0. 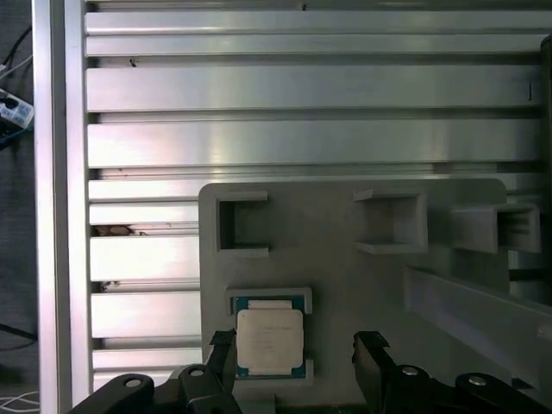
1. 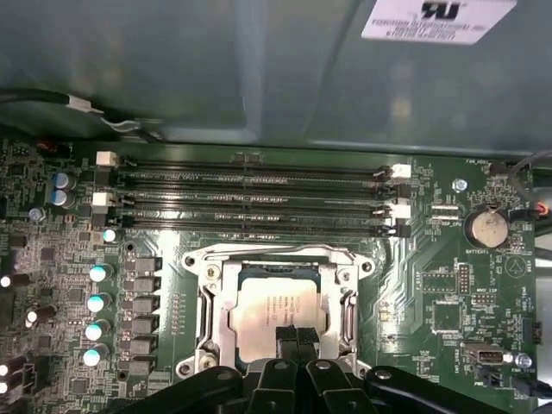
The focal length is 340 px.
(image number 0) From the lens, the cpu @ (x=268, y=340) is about 220 mm away.
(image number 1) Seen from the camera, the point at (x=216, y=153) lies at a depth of 187 mm.
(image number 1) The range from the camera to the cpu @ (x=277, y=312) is 175 mm.
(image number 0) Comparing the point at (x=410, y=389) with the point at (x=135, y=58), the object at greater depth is the point at (x=135, y=58).
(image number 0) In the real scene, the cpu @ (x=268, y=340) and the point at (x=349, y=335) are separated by 58 mm, point to point.
